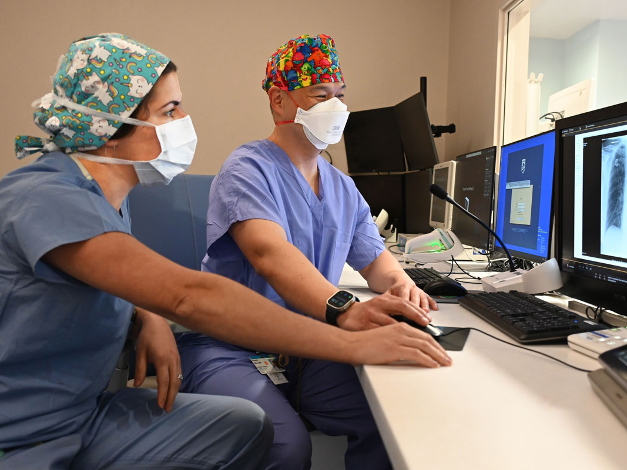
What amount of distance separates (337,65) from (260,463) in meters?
1.15

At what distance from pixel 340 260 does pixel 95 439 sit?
2.69 feet

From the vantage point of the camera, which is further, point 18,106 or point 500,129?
point 18,106

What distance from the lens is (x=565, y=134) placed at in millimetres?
1112

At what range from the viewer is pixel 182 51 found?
3.31 meters

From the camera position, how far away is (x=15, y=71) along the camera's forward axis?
318 centimetres

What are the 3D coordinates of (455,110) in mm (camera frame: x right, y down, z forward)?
(983, -859, 3223)

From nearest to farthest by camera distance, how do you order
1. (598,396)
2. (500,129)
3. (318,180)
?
(598,396) < (318,180) < (500,129)

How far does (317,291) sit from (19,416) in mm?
582

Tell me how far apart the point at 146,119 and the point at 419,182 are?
2.09m

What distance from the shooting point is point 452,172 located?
220cm

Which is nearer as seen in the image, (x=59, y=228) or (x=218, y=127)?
(x=59, y=228)

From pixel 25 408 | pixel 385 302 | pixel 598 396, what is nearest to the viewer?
pixel 598 396

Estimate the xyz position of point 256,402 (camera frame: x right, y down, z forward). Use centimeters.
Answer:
(-13, 37, 104)

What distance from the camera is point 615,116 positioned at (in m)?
0.93

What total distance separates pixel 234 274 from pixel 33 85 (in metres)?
2.77

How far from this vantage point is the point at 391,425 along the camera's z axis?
22.4 inches

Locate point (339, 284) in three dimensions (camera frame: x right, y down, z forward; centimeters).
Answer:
(9, 16, 155)

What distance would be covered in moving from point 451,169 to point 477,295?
117cm

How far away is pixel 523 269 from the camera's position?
145cm

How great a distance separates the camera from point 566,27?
303 cm

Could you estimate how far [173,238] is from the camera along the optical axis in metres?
1.63

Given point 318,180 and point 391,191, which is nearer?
point 318,180
